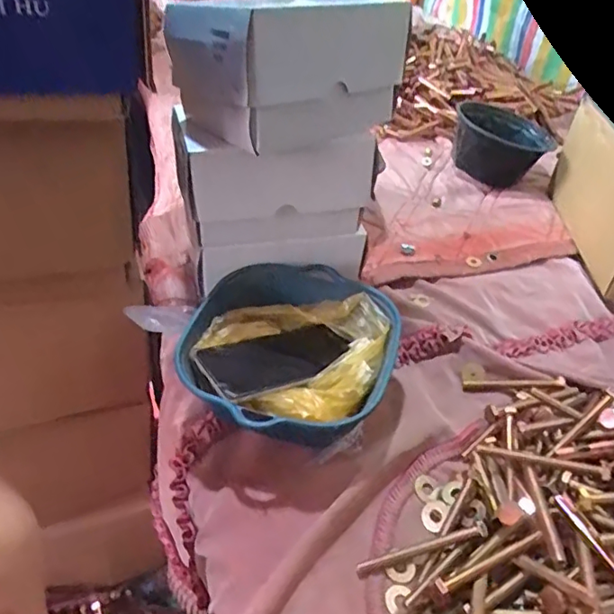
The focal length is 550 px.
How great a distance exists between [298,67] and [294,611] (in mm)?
426

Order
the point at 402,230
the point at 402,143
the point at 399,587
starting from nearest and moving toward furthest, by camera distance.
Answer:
the point at 399,587 → the point at 402,230 → the point at 402,143

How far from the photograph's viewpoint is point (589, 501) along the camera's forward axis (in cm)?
41.6

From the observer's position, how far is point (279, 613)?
1.340 feet

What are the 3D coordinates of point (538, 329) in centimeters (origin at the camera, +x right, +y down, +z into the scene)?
(27.0, 2.7, 64.5)

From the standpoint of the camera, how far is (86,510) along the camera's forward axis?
0.71 metres

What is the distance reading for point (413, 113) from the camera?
1.02 m

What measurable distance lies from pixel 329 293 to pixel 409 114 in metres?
0.58

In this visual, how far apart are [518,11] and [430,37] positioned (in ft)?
1.11

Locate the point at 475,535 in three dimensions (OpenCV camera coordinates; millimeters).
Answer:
(131, 178, 432)

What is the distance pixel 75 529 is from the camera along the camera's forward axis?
2.385 ft

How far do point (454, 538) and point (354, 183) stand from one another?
13.15 inches

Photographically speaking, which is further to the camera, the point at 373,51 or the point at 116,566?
the point at 116,566

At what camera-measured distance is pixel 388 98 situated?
0.54m

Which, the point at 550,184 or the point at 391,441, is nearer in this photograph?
the point at 391,441

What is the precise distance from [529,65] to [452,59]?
1.287 feet

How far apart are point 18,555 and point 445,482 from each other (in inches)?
13.44

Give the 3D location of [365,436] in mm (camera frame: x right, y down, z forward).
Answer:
(54, 119, 512)

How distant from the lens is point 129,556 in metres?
0.81

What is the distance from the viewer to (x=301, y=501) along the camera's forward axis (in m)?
0.46

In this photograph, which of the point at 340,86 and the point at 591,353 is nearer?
the point at 340,86

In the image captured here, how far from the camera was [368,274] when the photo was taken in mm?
695

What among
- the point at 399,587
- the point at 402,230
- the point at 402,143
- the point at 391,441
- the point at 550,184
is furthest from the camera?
the point at 402,143
